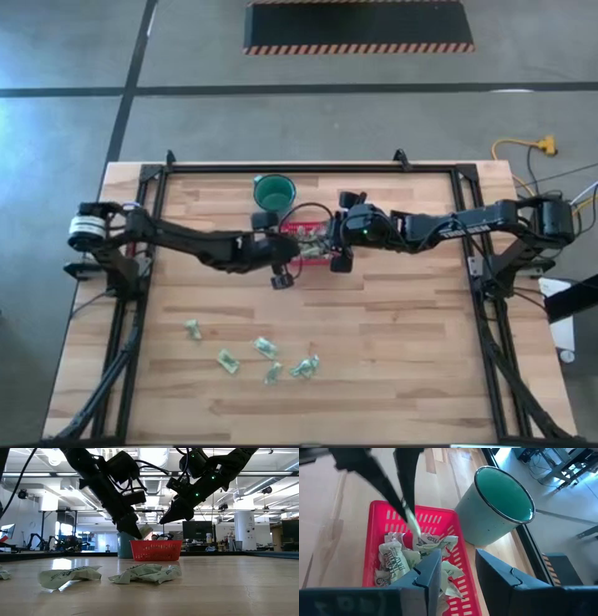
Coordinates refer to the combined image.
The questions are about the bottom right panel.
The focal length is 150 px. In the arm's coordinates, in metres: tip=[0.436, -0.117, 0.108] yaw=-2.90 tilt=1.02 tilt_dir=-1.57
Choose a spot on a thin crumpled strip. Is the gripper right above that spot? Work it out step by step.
Thin crumpled strip: pixel (413, 526)
Going straight down, the gripper lands at: (422, 593)
Error right in the image ~ -0.033 m
Error up in the image ~ 0.051 m
Image right, in the arm's axes = (cos(yaw), sin(yaw)) = (cos(-2.90), sin(-2.90)) = (-0.971, -0.239)
Image up, in the arm's axes = (-sin(yaw), cos(yaw)) = (0.239, -0.971)
Move = error right * image right + error up * image up = -0.033 * (-0.971, -0.239) + 0.051 * (0.239, -0.971) = (0.044, -0.042) m
Goal = tip + move = (0.436, -0.117) + (0.044, -0.042) = (0.480, -0.159) m
Distance to move = sqrt(0.044**2 + (-0.042)**2) = 0.061 m
Lined up (within 0.02 m)? 0.061 >= 0.02, so no
